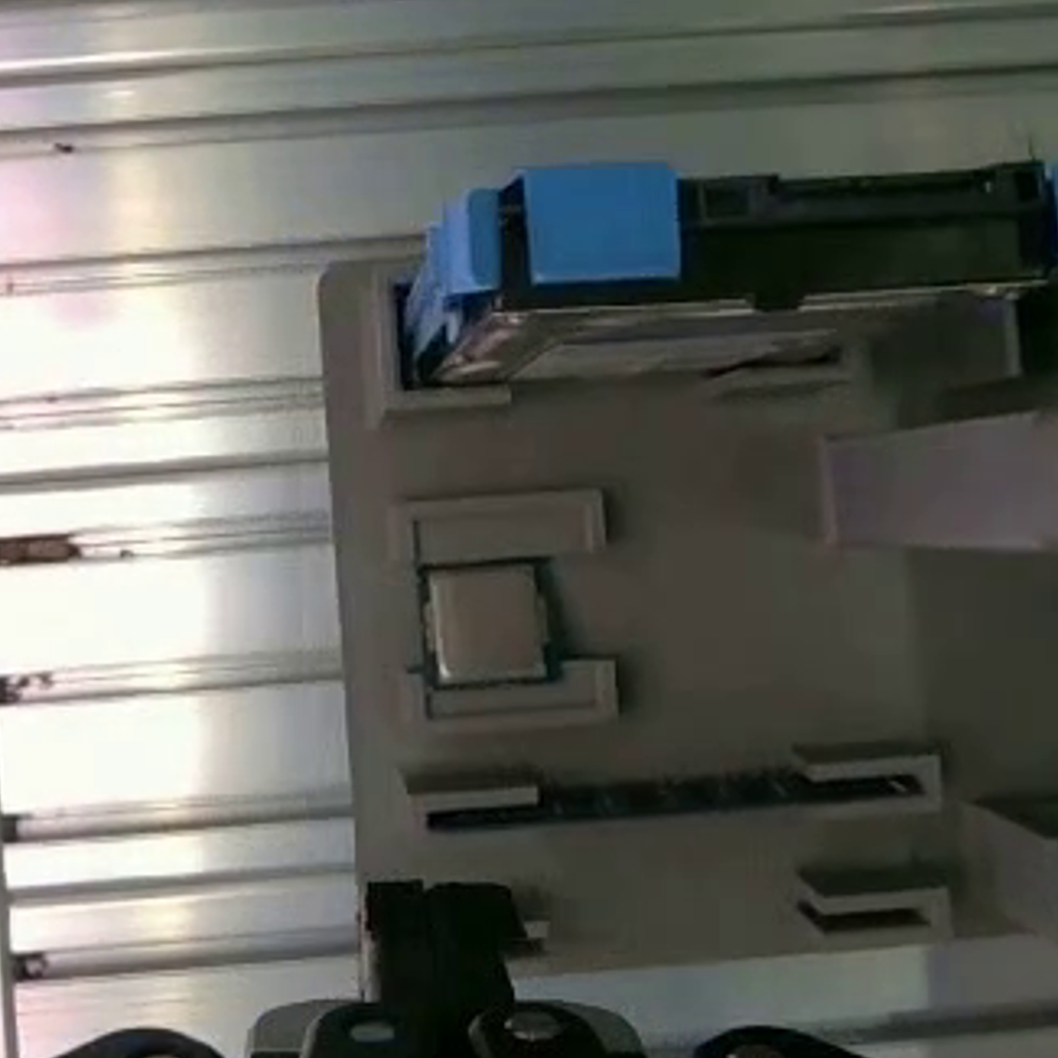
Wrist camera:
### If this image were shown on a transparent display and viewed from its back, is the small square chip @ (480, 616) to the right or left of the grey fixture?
right

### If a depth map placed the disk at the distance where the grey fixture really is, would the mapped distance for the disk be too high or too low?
too high

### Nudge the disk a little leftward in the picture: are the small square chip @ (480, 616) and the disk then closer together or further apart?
closer together

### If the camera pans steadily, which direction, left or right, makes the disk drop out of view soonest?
left

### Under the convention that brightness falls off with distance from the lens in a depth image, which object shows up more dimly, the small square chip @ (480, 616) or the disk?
the small square chip

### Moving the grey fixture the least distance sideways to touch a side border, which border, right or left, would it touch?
right

